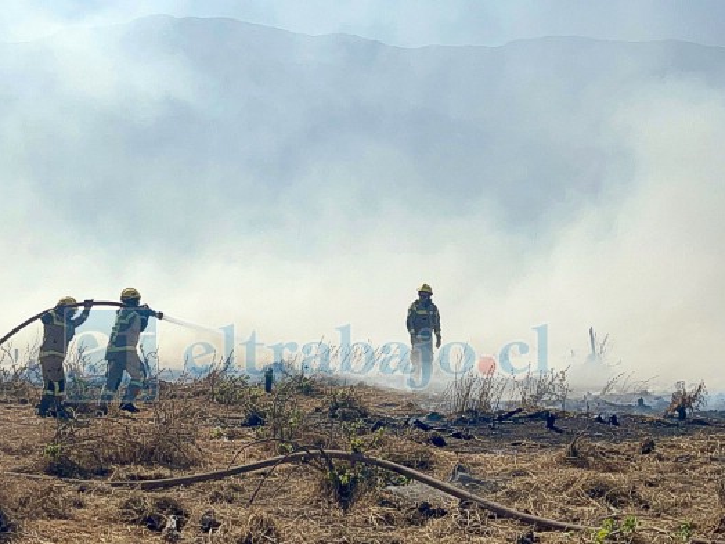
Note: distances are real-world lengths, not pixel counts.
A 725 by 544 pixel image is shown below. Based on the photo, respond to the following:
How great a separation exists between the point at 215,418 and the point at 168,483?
422 centimetres

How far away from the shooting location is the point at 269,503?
5.57 meters

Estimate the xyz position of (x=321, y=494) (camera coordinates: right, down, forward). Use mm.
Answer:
(-296, 1608, 5539)

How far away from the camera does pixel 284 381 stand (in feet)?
40.4

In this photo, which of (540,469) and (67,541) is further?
(540,469)

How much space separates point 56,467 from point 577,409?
8.34 meters

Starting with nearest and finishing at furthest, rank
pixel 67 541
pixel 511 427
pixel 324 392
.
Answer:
pixel 67 541, pixel 511 427, pixel 324 392

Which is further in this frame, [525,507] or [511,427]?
[511,427]

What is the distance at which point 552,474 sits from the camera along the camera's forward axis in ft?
20.8

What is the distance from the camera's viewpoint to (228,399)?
37.3ft

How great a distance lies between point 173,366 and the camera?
61.7ft

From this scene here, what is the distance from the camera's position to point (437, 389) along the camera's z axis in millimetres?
14594

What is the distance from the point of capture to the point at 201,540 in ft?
15.0

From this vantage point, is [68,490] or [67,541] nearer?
[67,541]

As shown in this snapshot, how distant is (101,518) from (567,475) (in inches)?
135

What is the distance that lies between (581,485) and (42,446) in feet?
14.9

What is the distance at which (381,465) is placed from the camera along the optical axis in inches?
220

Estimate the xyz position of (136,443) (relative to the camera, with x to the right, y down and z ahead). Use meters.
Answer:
(-1.98, 1.50, 6.63)

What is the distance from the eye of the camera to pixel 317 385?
13.0 m

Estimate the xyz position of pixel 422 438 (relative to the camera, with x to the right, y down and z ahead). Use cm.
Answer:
(65, 179, 833)

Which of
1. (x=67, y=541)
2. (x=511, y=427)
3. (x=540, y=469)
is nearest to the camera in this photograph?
(x=67, y=541)

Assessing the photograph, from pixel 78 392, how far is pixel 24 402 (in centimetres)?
99

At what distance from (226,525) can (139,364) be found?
7.10 m
